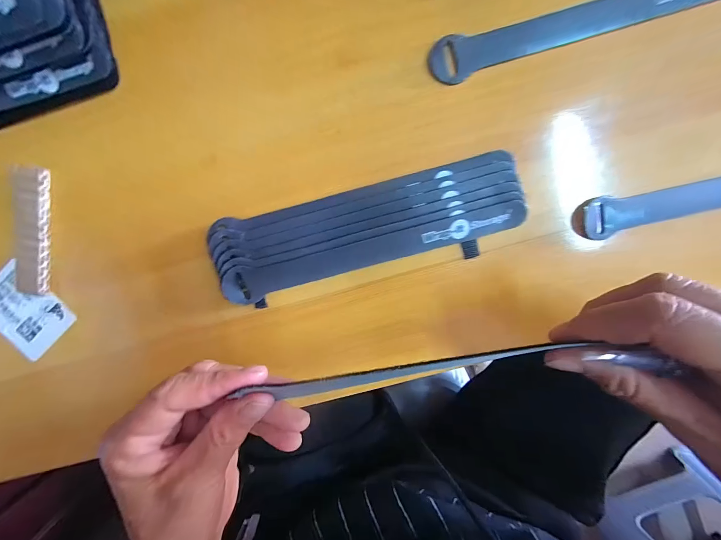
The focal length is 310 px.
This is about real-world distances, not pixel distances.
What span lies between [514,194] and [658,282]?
8.6 centimetres

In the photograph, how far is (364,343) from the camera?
21.0 centimetres

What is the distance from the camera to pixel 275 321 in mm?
212

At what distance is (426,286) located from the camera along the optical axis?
0.682 ft

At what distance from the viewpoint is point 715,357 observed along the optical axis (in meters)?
0.110

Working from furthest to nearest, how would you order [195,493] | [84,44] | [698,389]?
[84,44] > [195,493] > [698,389]

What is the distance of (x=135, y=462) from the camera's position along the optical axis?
0.477 ft

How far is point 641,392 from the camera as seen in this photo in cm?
13.1

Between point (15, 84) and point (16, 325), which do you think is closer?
point (15, 84)

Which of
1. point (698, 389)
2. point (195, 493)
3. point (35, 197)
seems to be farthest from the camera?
point (35, 197)

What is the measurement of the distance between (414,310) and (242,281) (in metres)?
0.117

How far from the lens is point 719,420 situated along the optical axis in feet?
0.385

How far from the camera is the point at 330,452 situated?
1.104ft

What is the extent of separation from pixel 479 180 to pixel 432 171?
0.096ft

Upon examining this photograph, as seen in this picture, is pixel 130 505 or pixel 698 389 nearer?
pixel 698 389

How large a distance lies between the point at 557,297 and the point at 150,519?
26.5 centimetres

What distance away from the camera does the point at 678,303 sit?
118 mm

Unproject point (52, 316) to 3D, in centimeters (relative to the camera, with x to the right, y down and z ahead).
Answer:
(-21.9, 3.3, 21.8)

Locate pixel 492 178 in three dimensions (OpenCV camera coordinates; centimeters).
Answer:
(8.3, -5.7, 19.2)

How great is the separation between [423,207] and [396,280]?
0.169ft

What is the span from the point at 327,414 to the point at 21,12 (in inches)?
14.67

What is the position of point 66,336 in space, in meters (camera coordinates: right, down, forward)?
(-0.210, 0.048, 0.219)

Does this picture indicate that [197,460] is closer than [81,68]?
Yes
